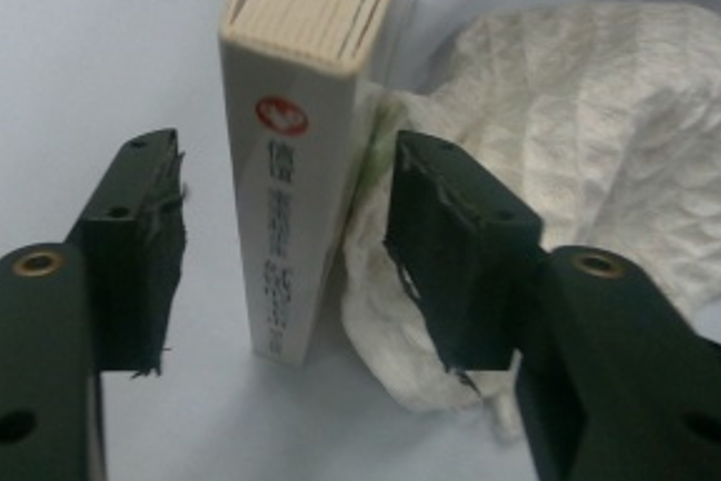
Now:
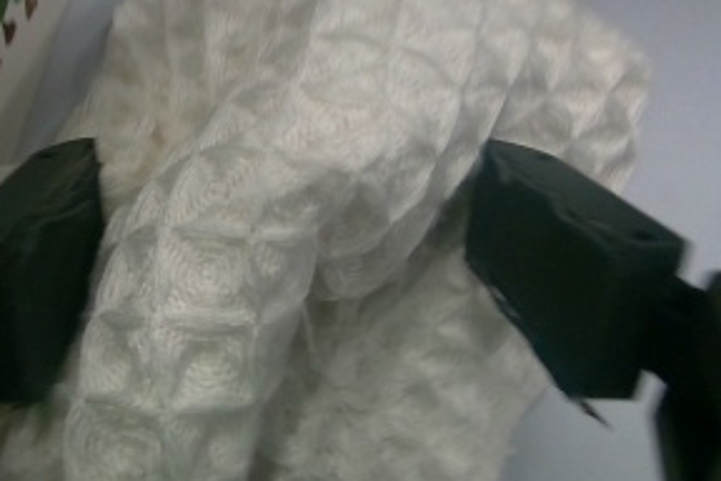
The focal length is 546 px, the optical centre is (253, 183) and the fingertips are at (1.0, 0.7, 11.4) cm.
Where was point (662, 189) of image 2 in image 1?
out of view
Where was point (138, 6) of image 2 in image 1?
[469, 41]
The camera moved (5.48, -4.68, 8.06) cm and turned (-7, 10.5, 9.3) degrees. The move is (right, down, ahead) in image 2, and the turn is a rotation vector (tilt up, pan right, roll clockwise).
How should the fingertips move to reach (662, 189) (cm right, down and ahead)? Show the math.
Same point in image 1: out of view, so can't triangulate
Depth by eye ≈ 13.2 cm
Right of the camera = (x − centre x) × depth ÷ focal length = (662 − 253) × 13.2 ÷ 546 = 9.9 cm
Down from the camera = (y − centre y) × depth ÷ focal length = (189 − 183) × 13.2 ÷ 546 = 0.1 cm
Offset = (right, down, depth) − fingertips = (9.9, 0.1, 13.2) − (1.0, 0.7, 11.4) = (8.9, -0.6, 1.8) cm
Is that point where the fingertips would close? no
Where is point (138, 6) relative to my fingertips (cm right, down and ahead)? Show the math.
Same point in image 1: (469, 41)
Lens distortion: small
With the camera's turn undone = (469, 41) rotated by (7, -10.5, -9.3) degrees = (336, -49)
Parallax in x = 336 − 138 = 198 px
Pixels from centre = 336 − 253 = 83 px
Depth = (focal length × move right − pixels from centre × move ahead) ÷ parallax = (546 × 5.48 − 83 × 8.06) ÷ 198 = (2992.08 − 668.98) ÷ 198 = 2323.1 ÷ 198 = 11.7 cm
Right of the camera = (x − centre x) × depth ÷ focal length = (138 − 253) × 11.7 ÷ 546 = -2.5 cm
Down from the camera = (y − centre y) × depth ÷ focal length = (6 − 183) × 11.7 ÷ 546 = -3.8 cm
Offset = (right, down, depth) − fingertips = (-2.5, -3.8, 11.7) − (1.0, 0.7, 11.4) = (-3.5, -4.5, 0.3) cm
Is that point where the fingertips would close? no
